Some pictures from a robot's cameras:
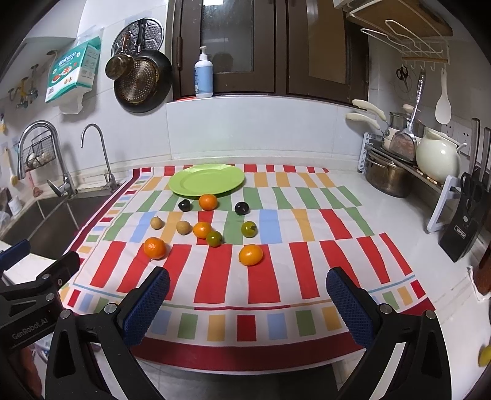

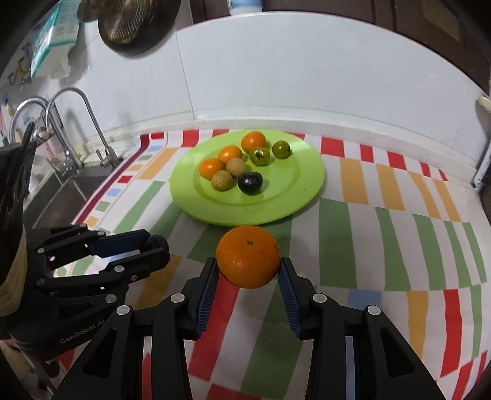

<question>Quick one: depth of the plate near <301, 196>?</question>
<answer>21.0 cm</answer>
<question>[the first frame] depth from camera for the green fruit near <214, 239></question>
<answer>31.4 cm</answer>
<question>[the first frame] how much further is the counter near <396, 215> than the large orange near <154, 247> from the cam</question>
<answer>12.3 cm</answer>
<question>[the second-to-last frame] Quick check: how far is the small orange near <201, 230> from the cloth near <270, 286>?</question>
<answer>15.5 cm</answer>
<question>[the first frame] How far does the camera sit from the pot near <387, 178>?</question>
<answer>49.2 cm</answer>
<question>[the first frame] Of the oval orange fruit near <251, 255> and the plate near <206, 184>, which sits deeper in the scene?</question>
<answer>The plate</answer>
